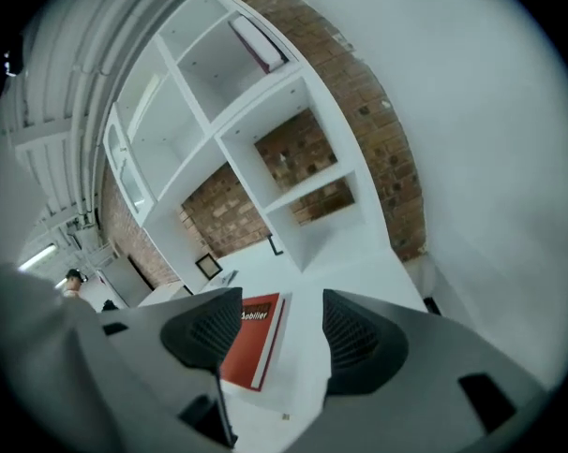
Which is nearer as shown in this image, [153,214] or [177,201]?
[153,214]

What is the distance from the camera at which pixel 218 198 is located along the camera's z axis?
772mm

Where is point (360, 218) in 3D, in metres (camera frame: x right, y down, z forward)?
(0.305, -0.031, 0.526)

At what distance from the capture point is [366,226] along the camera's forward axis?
0.482 m

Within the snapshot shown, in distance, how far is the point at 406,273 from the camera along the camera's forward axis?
262 mm

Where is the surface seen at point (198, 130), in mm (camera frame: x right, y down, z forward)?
(-416, -465, 546)

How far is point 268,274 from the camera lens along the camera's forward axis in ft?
1.915

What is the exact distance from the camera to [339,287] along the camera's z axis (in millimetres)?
345

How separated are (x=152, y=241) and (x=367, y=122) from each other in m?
1.214

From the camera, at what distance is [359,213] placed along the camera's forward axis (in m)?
0.527

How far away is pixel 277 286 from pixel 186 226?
2.838 ft

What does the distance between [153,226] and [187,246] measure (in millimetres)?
251

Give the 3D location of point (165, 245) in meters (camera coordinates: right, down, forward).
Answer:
(-0.696, 0.116, 0.689)

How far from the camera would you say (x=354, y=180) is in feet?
1.167

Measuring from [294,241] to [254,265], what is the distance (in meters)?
0.335

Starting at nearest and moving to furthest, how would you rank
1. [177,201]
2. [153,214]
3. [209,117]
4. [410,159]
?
[209,117], [410,159], [153,214], [177,201]

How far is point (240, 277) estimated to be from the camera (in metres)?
0.686

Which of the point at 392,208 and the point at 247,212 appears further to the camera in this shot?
the point at 247,212

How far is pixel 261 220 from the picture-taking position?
767 millimetres

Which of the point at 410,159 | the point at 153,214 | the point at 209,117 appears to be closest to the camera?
the point at 209,117

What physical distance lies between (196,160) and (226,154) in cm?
15.2

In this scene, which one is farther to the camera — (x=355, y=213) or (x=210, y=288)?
(x=210, y=288)

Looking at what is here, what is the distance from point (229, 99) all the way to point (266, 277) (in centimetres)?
78.5
